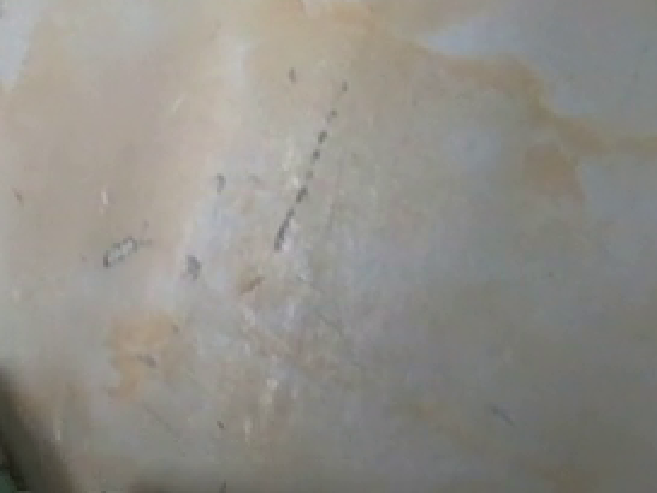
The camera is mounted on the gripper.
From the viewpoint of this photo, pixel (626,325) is 11.7 centimetres away.
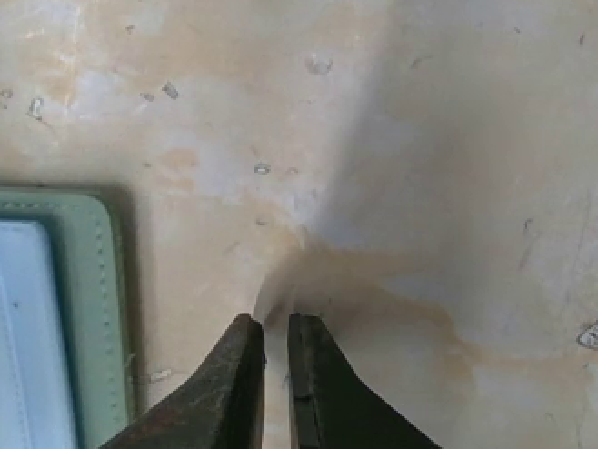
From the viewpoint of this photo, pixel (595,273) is 13.7 centimetres away.
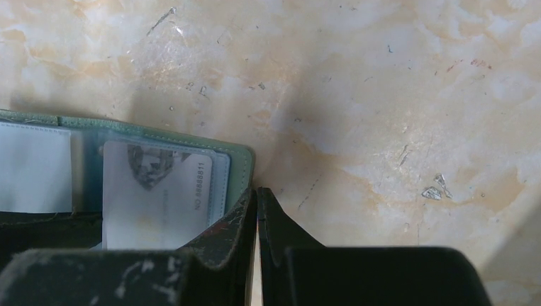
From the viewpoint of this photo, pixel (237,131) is 14.6 centimetres away.
